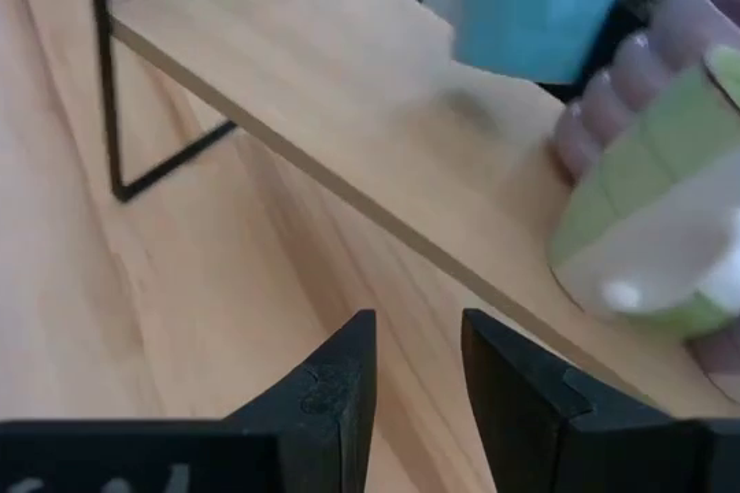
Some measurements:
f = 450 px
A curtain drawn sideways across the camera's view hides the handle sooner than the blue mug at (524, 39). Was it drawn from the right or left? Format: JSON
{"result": "right"}
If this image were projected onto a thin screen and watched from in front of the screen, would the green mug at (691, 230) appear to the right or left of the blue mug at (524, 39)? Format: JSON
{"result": "right"}
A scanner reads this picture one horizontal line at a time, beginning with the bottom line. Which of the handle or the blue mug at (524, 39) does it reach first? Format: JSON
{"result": "the handle"}
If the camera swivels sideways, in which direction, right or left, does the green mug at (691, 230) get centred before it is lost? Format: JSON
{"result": "right"}
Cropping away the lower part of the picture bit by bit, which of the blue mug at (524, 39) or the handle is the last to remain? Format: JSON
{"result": "the blue mug"}
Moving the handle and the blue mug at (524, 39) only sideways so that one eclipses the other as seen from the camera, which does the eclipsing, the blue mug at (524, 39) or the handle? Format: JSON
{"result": "the handle"}
